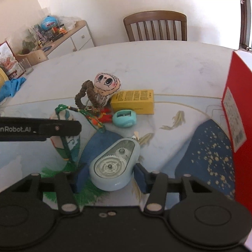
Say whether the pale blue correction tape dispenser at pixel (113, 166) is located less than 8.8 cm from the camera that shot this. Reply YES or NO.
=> NO
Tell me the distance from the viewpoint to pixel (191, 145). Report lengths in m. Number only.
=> 0.198
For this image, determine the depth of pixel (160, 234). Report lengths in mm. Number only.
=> 41
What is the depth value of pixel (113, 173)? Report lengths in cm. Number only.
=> 12.7
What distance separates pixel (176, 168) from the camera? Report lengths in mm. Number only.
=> 183
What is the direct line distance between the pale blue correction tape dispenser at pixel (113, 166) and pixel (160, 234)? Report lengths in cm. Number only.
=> 9.7
